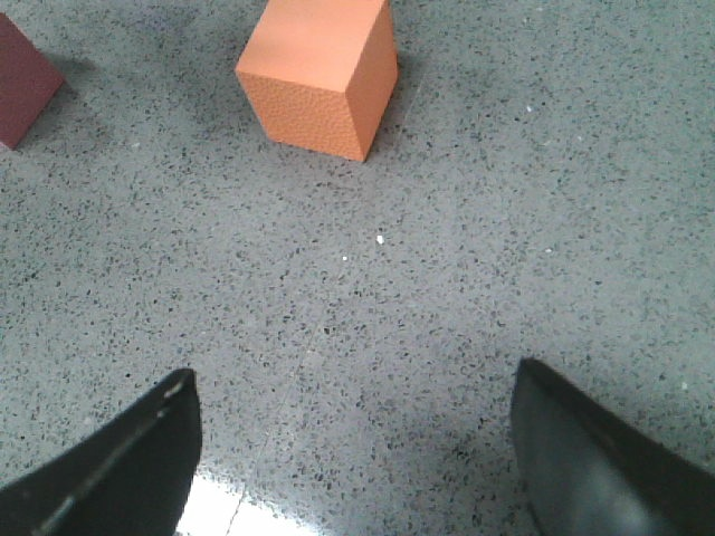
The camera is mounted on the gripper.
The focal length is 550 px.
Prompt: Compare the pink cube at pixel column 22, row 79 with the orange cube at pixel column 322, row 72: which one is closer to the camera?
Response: orange cube

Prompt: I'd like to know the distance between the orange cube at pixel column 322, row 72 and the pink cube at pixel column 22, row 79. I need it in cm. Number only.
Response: 20.5

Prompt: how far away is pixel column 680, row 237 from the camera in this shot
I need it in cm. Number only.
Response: 26.5

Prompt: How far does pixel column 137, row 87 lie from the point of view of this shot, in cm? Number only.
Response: 35.7

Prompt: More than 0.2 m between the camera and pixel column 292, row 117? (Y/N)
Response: Y

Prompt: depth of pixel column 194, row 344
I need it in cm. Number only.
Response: 28.0

